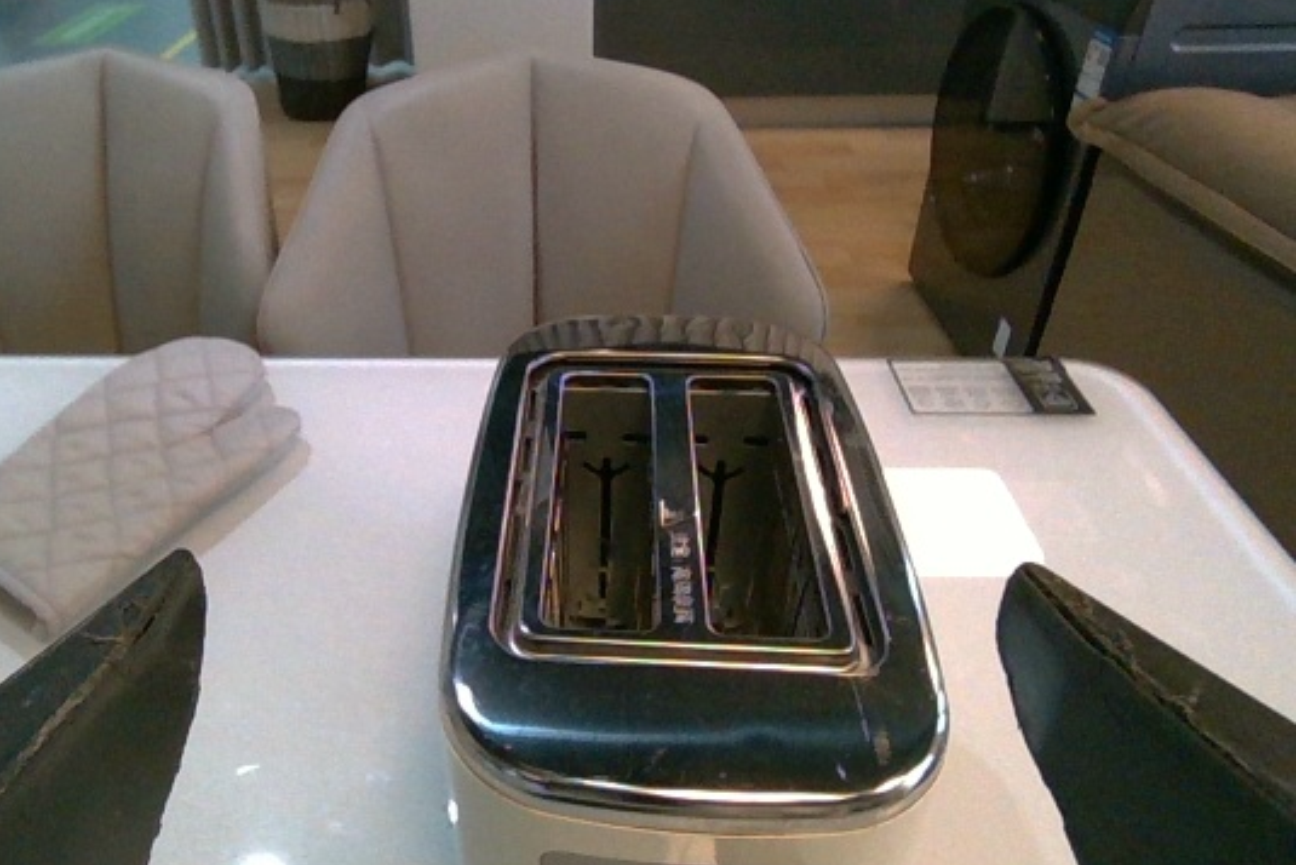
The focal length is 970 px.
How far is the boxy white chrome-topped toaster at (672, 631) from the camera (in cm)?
29.9
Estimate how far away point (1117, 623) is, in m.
0.088
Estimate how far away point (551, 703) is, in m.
0.276
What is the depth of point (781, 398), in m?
0.407
